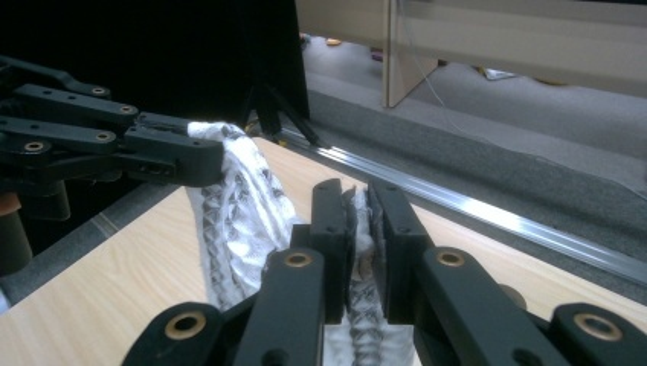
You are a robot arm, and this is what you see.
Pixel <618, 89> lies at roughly 46 inches from the camera.
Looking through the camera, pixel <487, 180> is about 54 inches away.
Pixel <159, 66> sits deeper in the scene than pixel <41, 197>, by 41 inches.
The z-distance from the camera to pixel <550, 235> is 45 inches.
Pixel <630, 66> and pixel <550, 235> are 25 inches apart.
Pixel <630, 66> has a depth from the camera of 44 inches.
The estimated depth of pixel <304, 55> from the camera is 97 inches.
